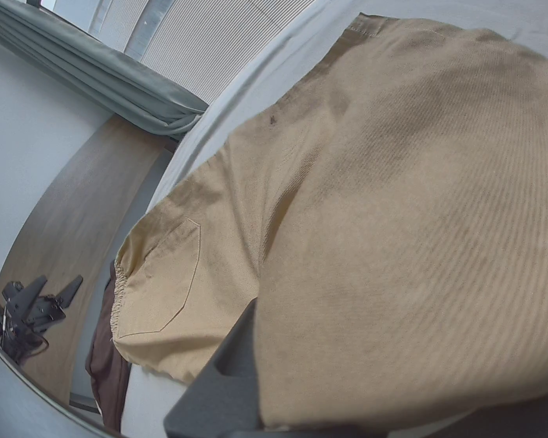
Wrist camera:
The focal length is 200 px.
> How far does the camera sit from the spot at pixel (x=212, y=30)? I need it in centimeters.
73.9 centimeters
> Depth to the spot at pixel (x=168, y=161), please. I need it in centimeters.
109.7 centimeters
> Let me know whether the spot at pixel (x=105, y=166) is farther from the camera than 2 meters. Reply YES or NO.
NO
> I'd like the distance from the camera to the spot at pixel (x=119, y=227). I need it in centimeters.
79.3 centimeters
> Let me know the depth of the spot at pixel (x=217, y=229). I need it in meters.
0.220 meters
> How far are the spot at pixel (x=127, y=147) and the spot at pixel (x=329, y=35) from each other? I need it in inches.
46.3 inches
